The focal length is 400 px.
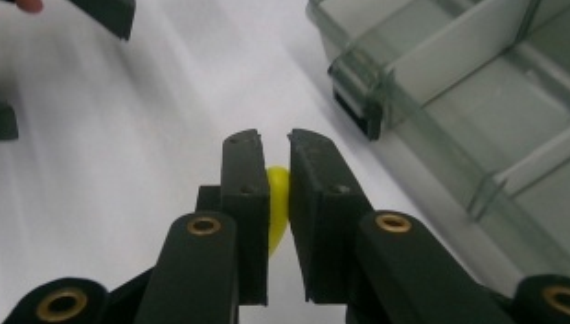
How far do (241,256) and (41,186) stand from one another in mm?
182

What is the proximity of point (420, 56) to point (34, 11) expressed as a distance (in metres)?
0.18

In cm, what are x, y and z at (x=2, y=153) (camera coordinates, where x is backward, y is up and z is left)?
(-22.6, 0.5, 17.2)

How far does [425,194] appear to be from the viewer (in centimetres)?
15.9

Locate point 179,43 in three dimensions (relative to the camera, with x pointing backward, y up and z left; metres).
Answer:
(-0.224, 0.067, 0.060)

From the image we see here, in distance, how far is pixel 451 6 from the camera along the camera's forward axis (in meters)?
0.19

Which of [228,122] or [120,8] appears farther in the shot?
[228,122]

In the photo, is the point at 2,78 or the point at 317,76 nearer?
the point at 317,76

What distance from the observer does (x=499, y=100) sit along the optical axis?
167 mm

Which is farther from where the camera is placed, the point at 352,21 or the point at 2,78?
the point at 2,78

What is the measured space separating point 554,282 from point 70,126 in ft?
0.76

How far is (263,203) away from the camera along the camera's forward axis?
7.5 centimetres

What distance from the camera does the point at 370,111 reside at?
0.493 ft

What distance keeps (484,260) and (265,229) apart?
0.10 metres

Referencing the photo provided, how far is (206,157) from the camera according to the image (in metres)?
0.19

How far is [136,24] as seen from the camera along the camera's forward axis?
0.24 m

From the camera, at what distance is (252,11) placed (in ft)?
0.71

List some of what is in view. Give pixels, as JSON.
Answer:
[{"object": "small yellow foam plug", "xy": [278, 203]}]
